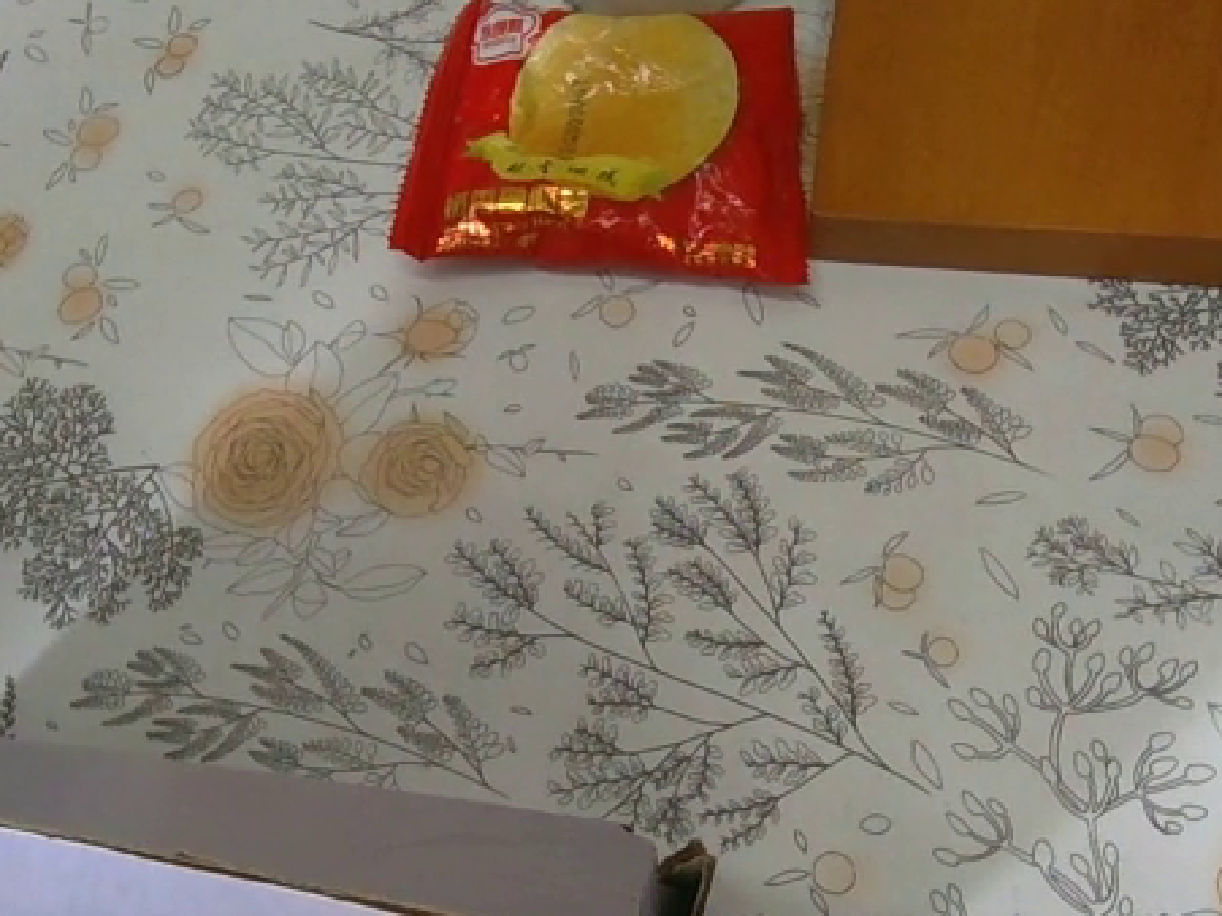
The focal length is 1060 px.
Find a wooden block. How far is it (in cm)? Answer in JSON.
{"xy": [1074, 101], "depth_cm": 25.7}
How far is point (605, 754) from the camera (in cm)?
23.9
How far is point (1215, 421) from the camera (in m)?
0.246
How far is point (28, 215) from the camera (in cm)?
30.7
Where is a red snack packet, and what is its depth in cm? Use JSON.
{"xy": [605, 139], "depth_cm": 27.2}
